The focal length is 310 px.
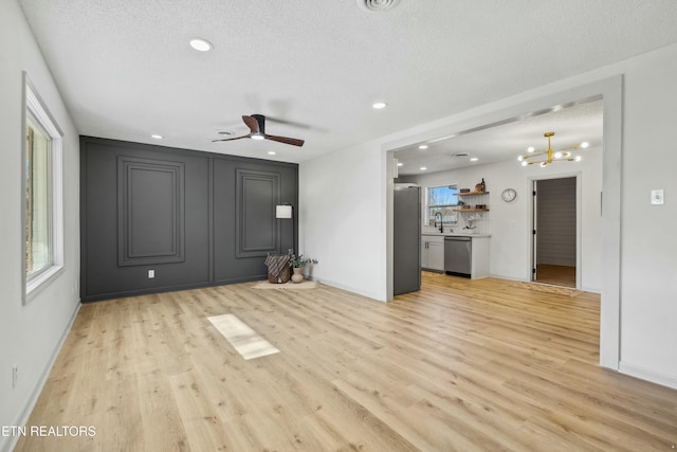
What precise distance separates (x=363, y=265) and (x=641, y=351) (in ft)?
11.1

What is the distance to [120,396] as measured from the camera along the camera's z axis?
217cm

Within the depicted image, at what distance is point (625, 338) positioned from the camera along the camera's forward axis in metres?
2.52

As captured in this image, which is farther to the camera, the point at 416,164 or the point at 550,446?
the point at 416,164

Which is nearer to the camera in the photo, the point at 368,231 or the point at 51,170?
the point at 51,170

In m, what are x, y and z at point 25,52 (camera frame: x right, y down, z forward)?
(-2.01, -1.12, 2.01)

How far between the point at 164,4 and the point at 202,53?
1.77ft

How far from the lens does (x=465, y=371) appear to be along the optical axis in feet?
8.34

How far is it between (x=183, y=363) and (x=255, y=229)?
12.8 ft

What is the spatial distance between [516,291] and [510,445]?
4.39m

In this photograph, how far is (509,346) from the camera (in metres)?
3.04

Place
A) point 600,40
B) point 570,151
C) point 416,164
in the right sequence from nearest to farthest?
point 600,40 < point 570,151 < point 416,164

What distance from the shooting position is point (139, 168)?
5.22 metres

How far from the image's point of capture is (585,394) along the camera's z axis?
86.3 inches

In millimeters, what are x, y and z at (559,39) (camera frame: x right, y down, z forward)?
(1585, -1338, 2248)

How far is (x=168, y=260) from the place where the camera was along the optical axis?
547 cm

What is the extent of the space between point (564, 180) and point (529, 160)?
3.76 metres

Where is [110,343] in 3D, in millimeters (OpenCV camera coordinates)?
(-2283, 1176, 3133)

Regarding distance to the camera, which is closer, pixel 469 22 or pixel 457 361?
pixel 469 22

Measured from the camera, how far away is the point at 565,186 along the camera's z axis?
8812mm

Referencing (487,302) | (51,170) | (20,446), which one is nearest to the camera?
(20,446)

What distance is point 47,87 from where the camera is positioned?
103 inches

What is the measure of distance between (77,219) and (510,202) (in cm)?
775
